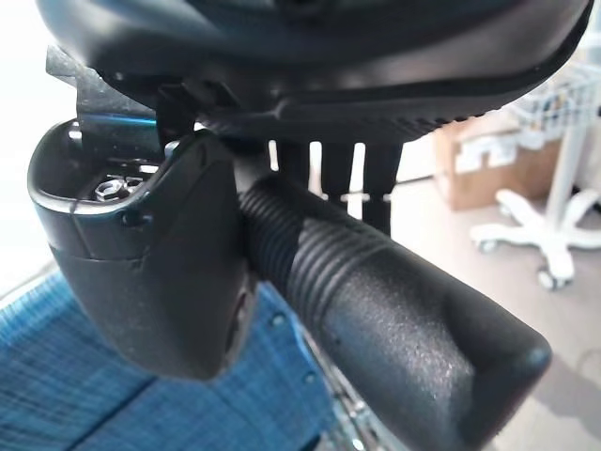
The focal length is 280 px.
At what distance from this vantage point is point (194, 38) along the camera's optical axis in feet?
0.148

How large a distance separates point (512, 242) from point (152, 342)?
117.9 cm

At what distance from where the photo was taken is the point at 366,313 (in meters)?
0.062

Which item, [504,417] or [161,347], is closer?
[504,417]

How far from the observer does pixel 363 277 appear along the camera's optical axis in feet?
0.216

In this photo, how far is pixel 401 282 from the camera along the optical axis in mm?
64

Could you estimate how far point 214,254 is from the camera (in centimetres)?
7.3

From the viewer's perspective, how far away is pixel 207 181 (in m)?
0.067

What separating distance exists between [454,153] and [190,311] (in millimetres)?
1184

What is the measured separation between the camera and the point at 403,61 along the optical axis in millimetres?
48

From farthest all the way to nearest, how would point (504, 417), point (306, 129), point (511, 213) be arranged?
1. point (511, 213)
2. point (306, 129)
3. point (504, 417)

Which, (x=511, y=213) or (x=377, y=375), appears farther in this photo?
(x=511, y=213)

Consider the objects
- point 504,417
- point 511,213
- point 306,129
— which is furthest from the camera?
point 511,213

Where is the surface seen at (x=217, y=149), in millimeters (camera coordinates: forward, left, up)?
(69, 20, 21)

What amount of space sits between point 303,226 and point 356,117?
0.098ft

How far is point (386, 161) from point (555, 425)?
0.858 metres

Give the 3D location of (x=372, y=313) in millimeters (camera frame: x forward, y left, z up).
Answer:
(62, -16, -17)

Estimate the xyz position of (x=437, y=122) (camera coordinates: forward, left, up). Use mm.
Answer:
(67, -33, 27)

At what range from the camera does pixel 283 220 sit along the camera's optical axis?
80 mm

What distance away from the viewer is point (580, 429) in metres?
0.587

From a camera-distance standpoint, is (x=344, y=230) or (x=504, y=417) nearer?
(x=504, y=417)

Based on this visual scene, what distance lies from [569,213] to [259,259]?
1.247 metres

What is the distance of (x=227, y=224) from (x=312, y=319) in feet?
0.109
